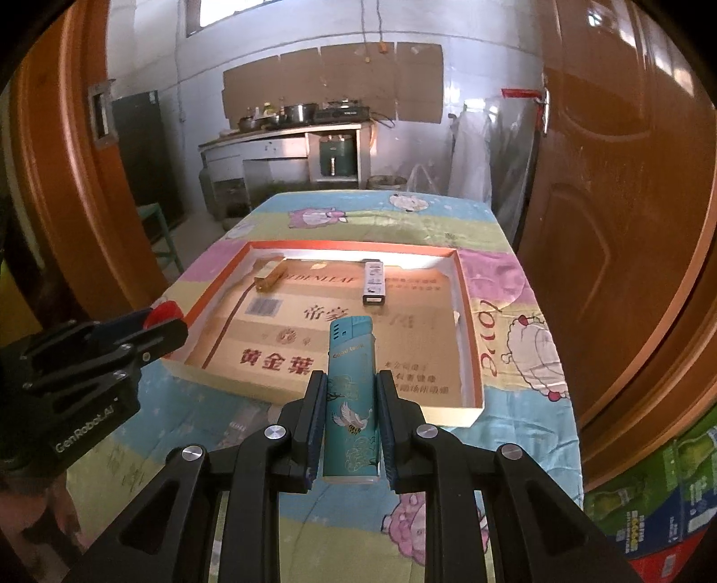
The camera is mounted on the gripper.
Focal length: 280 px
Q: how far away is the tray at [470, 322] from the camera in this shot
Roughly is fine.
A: ~25 cm.
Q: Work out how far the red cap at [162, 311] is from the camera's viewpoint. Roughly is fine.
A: ~15 cm.
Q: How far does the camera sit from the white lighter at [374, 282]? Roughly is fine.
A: ~32 cm.
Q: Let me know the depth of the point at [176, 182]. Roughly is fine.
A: ~226 cm.
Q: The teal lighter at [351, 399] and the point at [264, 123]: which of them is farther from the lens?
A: The point at [264, 123].
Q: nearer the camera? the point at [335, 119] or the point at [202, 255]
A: The point at [202, 255].
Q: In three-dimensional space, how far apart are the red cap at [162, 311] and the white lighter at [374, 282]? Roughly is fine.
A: ~23 cm.
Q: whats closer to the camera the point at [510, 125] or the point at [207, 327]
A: The point at [207, 327].
